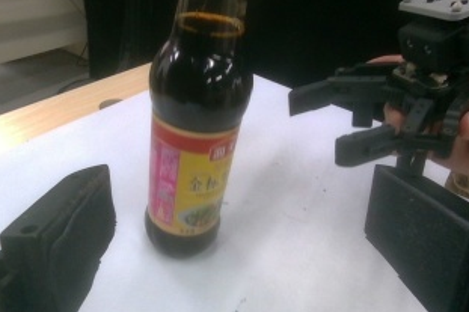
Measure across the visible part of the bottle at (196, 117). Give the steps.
True span: about 5.6 cm
Endpoints: (153, 117), (242, 119)
Span in pixels = sqrt((242 - 153)^2 + (119 - 117)^2) = 89 px
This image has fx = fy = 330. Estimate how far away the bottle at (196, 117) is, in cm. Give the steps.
Distance = focal length * true span / span in pixels = 330 * 5.6 / 89 = 20.8 cm
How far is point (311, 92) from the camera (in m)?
0.290
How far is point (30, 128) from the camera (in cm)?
42.5
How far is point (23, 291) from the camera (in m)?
0.063
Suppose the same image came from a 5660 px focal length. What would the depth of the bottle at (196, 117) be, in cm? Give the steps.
Distance = focal length * true span / span in pixels = 5660 * 5.6 / 89 = 356.1 cm
